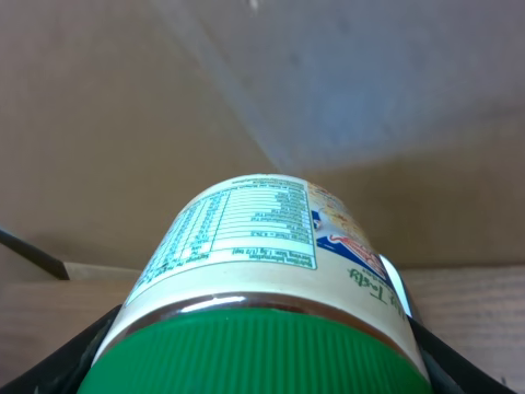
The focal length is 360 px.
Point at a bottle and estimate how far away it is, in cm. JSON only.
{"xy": [261, 312], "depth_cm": 5.9}
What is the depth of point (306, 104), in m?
0.182
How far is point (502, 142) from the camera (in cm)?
16.6
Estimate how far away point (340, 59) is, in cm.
15.7
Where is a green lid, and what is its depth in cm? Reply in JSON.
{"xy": [228, 350], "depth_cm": 5.5}
